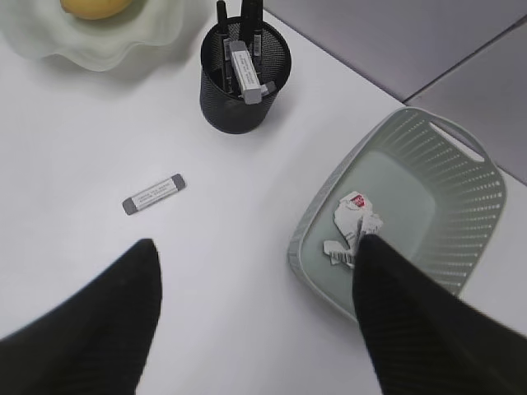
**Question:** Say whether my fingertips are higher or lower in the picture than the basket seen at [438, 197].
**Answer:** lower

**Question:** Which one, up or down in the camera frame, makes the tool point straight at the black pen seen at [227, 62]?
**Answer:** up

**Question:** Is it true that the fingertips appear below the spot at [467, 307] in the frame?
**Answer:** no

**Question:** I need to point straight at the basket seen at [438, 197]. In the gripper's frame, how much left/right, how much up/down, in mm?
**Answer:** right: 205, then down: 133

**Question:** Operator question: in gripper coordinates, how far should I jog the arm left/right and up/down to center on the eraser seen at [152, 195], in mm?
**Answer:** left: 103, then down: 105

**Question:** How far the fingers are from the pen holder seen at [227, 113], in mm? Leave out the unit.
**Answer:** 285

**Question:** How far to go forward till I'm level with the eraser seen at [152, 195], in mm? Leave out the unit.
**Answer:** 264

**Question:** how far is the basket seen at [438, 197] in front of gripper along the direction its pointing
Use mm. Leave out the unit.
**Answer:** 306

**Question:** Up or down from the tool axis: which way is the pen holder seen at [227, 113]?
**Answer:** down

